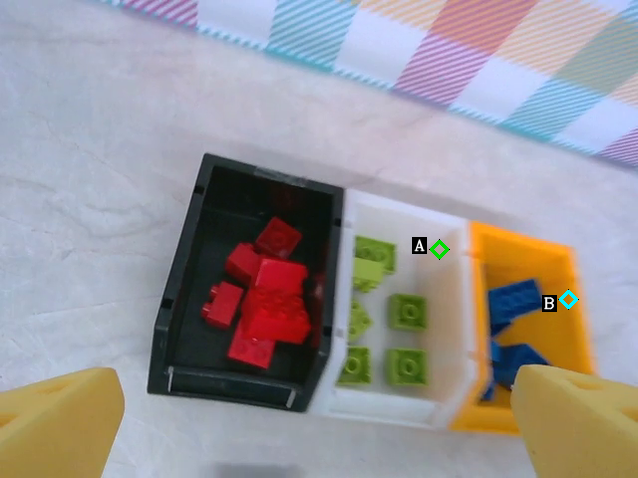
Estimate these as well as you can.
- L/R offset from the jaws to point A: 12 cm to the right
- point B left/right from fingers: 24 cm to the right
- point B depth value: 37 cm
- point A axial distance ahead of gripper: 27 cm
